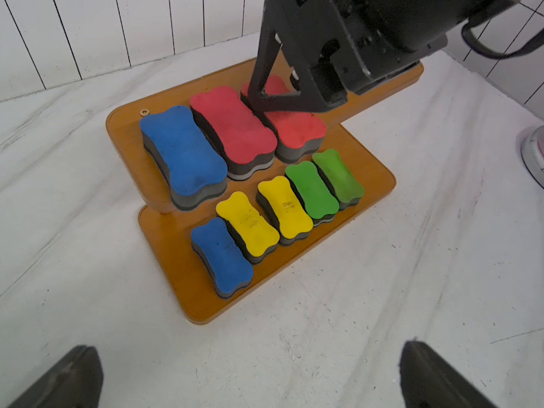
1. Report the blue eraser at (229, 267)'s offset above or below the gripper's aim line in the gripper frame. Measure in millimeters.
125 mm down
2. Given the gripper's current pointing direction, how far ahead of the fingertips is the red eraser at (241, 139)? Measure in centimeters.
14.1 cm
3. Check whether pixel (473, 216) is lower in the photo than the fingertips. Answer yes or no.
No
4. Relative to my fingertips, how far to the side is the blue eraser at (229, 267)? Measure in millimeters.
10 mm left
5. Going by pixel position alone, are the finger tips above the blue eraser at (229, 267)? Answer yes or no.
No
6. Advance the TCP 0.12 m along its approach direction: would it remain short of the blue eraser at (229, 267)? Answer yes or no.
Yes
